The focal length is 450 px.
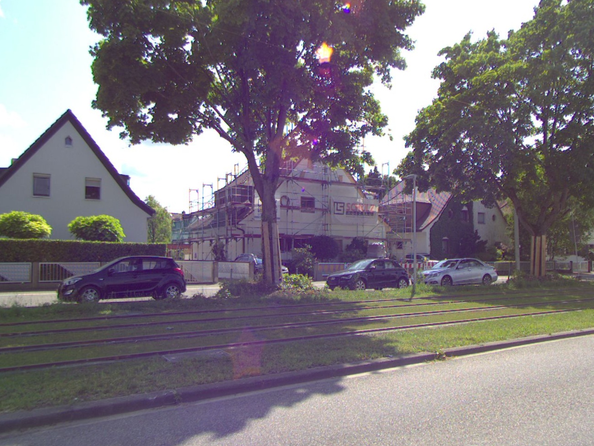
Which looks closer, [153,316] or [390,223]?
[153,316]

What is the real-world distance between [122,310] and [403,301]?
7759mm

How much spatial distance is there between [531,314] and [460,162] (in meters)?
19.1

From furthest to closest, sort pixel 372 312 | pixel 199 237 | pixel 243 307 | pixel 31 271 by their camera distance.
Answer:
pixel 199 237 > pixel 31 271 > pixel 243 307 > pixel 372 312

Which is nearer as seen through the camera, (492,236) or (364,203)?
(364,203)

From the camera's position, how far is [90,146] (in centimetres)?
2614

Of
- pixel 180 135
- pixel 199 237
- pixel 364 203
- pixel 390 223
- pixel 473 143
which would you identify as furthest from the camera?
pixel 390 223

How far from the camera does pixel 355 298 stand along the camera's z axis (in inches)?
568

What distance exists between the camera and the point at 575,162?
21.5 metres

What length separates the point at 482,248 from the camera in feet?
132

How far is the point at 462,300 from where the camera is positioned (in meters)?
13.9

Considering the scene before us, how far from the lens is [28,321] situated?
9.51 metres

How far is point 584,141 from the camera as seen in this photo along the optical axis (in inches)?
833

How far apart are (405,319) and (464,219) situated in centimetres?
3556

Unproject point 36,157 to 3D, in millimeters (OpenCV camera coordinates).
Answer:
(-14272, -3459, 24637)

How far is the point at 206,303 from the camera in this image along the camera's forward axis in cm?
1234

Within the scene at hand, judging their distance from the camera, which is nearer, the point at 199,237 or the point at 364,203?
the point at 364,203

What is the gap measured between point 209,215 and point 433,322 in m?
30.2

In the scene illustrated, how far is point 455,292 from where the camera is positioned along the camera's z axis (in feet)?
55.2

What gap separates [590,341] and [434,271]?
1384 cm

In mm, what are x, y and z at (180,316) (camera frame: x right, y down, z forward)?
(-2612, 2016, 10075)

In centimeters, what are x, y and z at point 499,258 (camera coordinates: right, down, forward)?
(1619, 271, 3641)

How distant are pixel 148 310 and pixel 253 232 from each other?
19.2 metres
